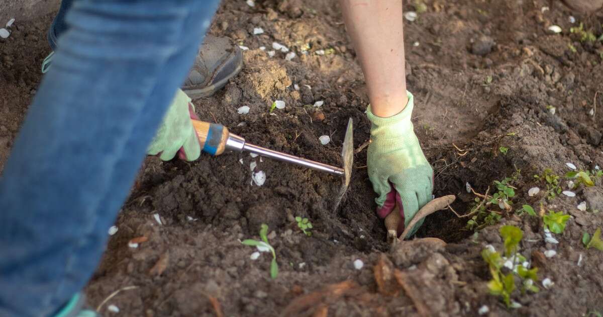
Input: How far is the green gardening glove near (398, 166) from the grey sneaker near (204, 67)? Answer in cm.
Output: 32.9 cm
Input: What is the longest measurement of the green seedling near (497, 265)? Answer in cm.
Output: 9.4 cm
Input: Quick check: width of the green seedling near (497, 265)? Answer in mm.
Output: 57 mm
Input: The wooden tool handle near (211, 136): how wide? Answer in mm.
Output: 39 mm
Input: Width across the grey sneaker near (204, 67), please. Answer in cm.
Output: 8.8 cm
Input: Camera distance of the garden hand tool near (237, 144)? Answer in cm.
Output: 101.6 cm
